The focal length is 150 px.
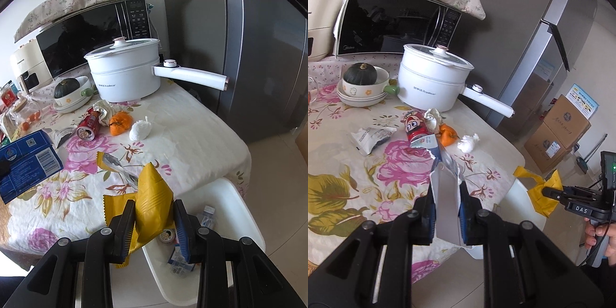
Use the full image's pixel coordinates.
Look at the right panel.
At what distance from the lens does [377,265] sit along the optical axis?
0.162ft

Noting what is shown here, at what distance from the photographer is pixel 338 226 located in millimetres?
143

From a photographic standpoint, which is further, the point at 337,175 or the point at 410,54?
the point at 410,54

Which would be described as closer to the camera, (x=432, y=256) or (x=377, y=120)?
(x=432, y=256)

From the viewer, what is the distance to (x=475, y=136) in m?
0.387

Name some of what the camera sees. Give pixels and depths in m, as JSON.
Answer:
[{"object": "red can", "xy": [415, 132], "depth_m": 0.288}]

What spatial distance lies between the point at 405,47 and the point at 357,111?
228mm

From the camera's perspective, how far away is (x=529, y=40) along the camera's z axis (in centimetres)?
41.2

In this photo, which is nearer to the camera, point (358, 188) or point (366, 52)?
point (358, 188)

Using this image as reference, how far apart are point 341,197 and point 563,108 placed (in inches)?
52.06

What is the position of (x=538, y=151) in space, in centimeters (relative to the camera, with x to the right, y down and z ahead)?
(66.2, -1.4, 113.7)

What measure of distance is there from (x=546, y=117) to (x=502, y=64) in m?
0.737

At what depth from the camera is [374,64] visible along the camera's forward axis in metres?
0.390

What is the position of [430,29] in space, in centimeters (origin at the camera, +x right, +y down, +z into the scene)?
(-10.5, -47.9, 39.6)

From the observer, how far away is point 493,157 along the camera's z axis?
421 mm

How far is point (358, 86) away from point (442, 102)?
0.248 m

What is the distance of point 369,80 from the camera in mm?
297

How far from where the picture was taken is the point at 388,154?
277 mm
